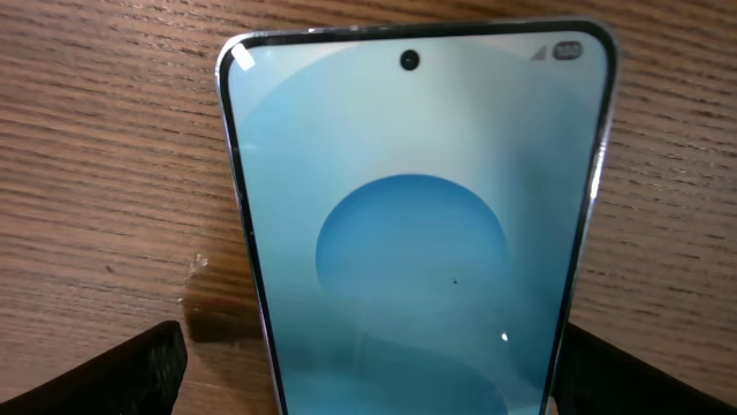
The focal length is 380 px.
1. Find the gripper displacement, left-right and up-down in the camera view, that aligns it with the phone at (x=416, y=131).
To center the phone on the tool axis, the gripper moves 1.0 centimetres to the right and 5.4 centimetres up.
